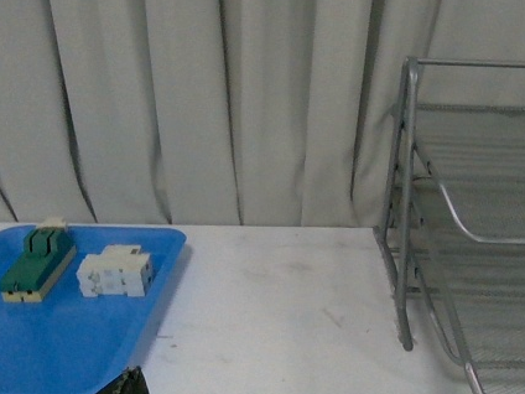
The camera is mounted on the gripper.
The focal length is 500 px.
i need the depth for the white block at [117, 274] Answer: Around 21.9 inches.
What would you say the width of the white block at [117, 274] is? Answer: Around 3.2 inches.
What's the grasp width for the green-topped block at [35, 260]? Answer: Around 2.1 inches.
